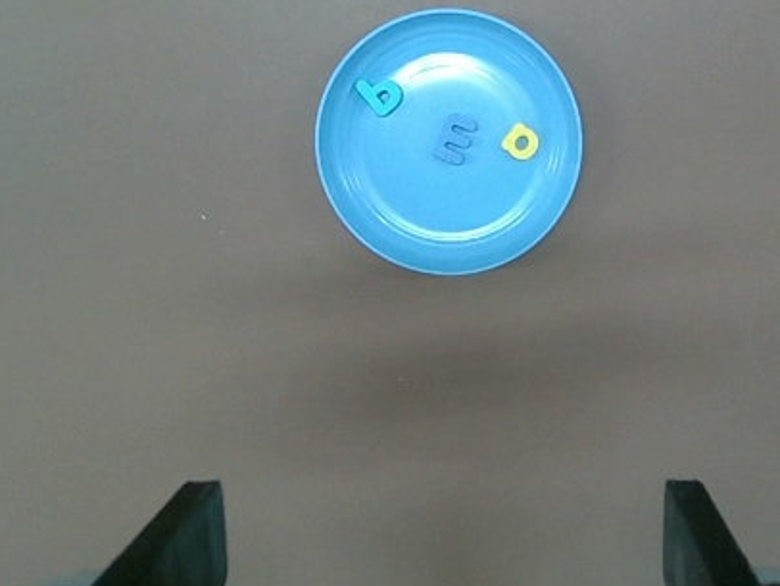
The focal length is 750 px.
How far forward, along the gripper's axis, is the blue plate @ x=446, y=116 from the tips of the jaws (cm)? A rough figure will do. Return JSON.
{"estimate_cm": 41}
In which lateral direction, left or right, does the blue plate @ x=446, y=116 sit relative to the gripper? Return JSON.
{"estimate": "left"}
